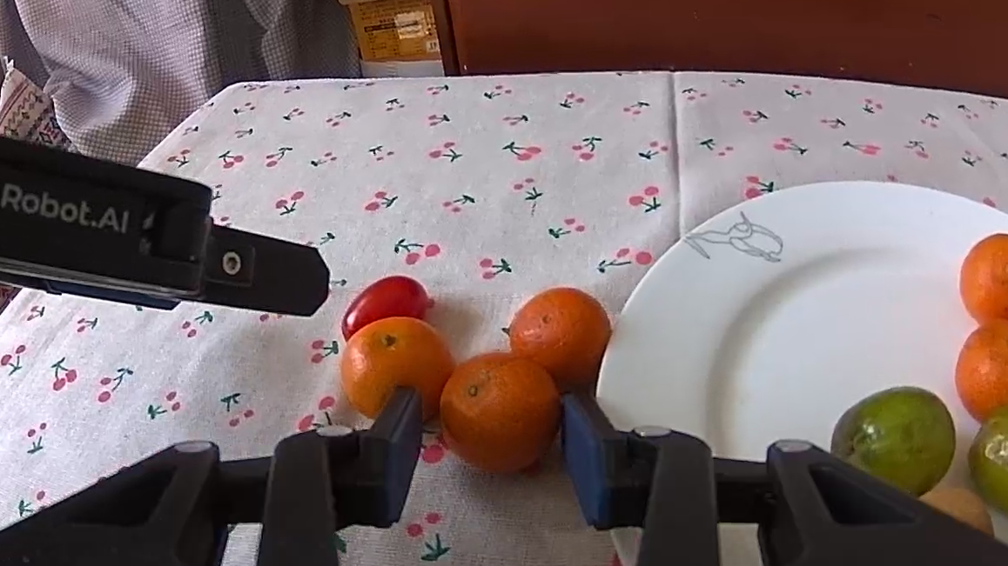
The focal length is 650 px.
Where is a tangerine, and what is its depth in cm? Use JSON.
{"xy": [501, 405], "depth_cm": 13.3}
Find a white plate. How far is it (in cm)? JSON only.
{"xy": [806, 299], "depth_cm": 18.7}
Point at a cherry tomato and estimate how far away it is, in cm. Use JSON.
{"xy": [395, 296], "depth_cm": 20.2}
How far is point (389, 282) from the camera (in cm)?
20.6
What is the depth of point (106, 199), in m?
0.097
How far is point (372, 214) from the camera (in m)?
0.267
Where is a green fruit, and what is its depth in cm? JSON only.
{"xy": [897, 433], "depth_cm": 12.1}
